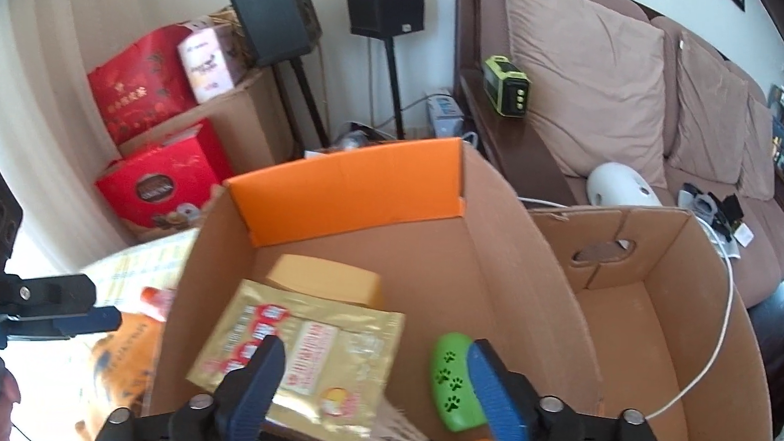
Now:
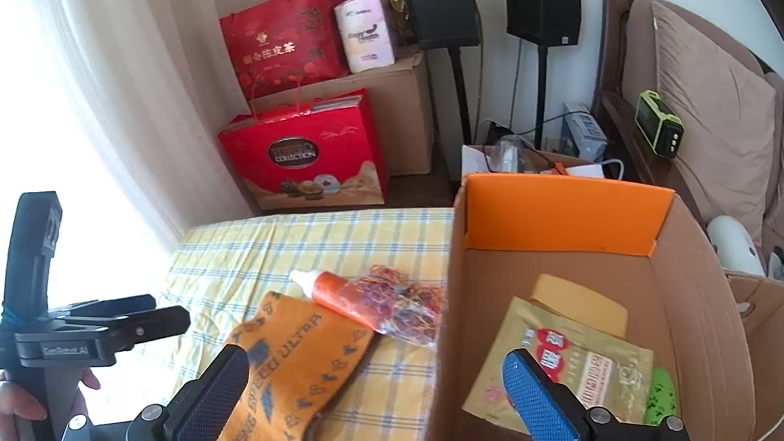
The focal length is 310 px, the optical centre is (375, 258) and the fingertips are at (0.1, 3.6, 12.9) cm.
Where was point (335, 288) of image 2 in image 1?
[150, 299]
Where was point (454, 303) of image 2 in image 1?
[193, 296]
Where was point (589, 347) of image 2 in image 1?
[310, 317]
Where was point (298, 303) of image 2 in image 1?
[134, 317]
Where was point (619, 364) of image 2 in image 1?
[346, 332]
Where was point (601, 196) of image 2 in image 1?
[370, 166]
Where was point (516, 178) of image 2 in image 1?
[269, 173]
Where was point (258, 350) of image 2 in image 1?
[104, 358]
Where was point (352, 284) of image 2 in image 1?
[161, 293]
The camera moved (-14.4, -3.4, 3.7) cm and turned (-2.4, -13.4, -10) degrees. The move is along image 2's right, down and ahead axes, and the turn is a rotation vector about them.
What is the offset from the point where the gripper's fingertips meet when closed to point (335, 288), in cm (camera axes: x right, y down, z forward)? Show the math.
Match in image 1: (150, 299)
Lens distortion: too large to triangulate
Estimated depth ≈ 28.8 cm
Right of the camera = (x − centre x) × depth ÷ focal length = (335 − 375) × 28.8 ÷ 310 = -3.7 cm
Down from the camera = (y − centre y) × depth ÷ focal length = (288 − 258) × 28.8 ÷ 310 = 2.8 cm
From the fingertips = (right, down, depth) − fingertips = (-3.7, 2.8, 28.8) − (0.1, 3.6, 12.9) = (-3.8, -0.8, 15.9) cm
Between the fingers? no
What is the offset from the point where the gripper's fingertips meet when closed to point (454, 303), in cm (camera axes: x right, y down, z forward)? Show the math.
Match in image 1: (193, 296)
Lens distortion: too large to triangulate
Estimated depth ≈ 21.7 cm
Right of the camera ≈ 5.7 cm
Down from the camera ≈ 3.2 cm
From the fingertips = (right, down, depth) − fingertips = (5.7, 3.2, 21.7) − (0.1, 3.6, 12.9) = (5.6, -0.4, 8.8) cm
Between the fingers? no
